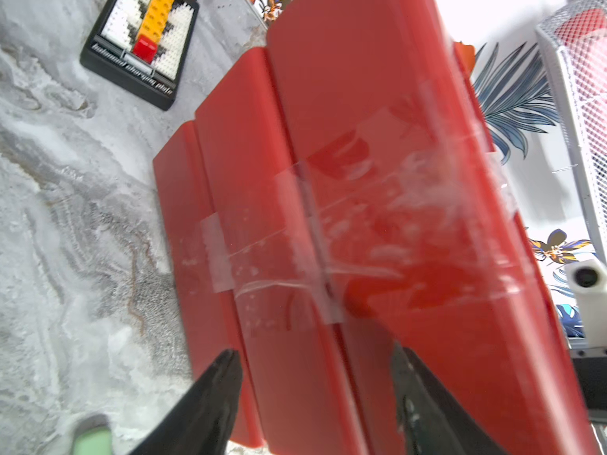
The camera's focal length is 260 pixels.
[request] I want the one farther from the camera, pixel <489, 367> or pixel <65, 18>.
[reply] I'd go with pixel <65, 18>.
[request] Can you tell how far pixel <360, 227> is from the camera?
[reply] Approximately 105mm.
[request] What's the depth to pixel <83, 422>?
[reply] Close to 168mm.
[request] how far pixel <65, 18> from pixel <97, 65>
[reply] About 44mm apart.
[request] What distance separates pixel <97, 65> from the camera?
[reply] The depth is 212mm.
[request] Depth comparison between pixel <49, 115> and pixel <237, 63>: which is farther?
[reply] Pixel <49, 115> is more distant.
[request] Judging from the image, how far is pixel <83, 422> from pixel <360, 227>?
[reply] Best guess: 196mm.
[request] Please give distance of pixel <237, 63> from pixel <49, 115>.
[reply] My estimate is 152mm.
